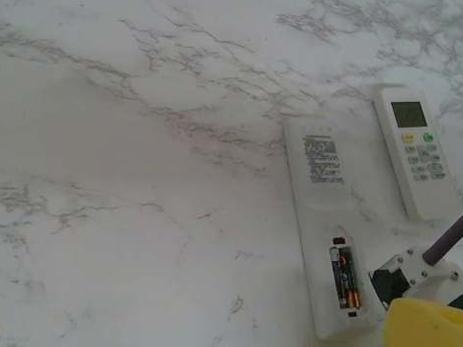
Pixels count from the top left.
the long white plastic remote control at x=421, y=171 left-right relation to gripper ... right
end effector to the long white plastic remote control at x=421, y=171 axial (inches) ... 10.0
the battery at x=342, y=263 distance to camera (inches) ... 11.9
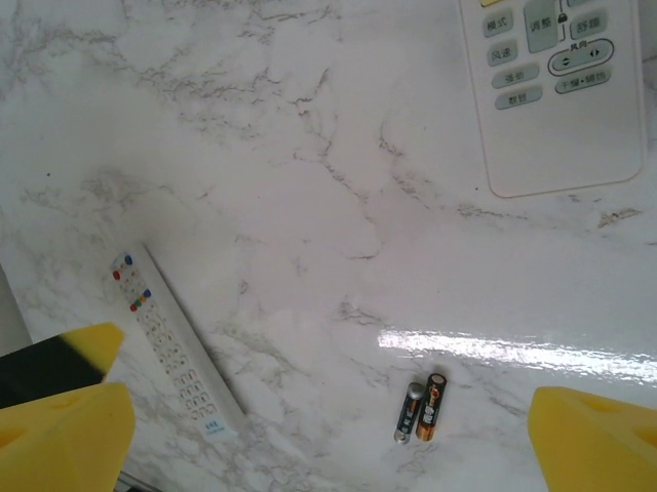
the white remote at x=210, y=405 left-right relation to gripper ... left
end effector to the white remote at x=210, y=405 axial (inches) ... 6.7
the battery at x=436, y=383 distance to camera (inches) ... 8.7
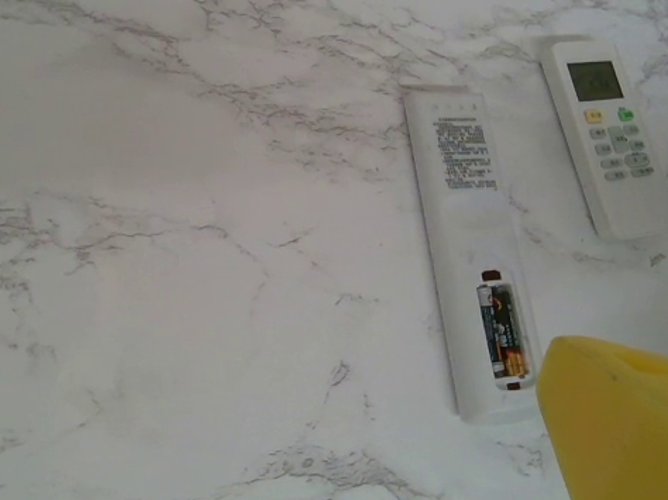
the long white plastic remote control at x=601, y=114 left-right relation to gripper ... right
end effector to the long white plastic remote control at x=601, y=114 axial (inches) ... 10.2
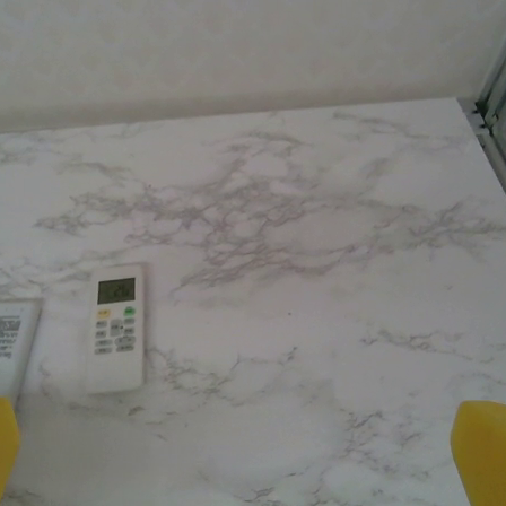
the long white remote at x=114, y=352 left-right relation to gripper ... left
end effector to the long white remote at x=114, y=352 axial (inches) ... 10.5
